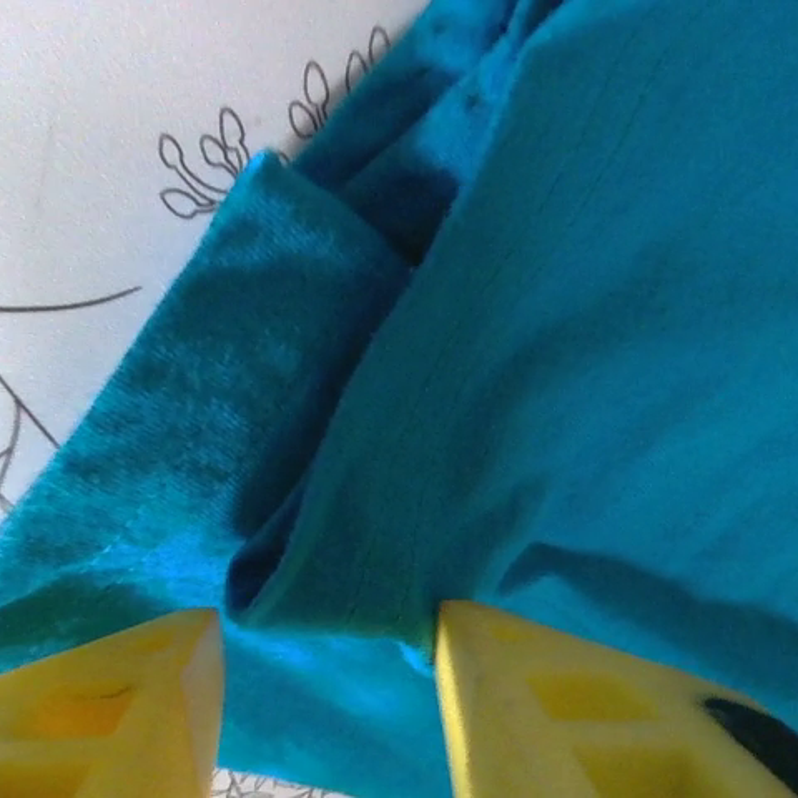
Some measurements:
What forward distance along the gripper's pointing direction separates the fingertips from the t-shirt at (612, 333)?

Looks like 2.3cm.

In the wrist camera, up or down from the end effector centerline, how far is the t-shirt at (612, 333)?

You need 3.8cm up.

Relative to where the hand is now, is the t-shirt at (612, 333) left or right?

Right, no doubt.

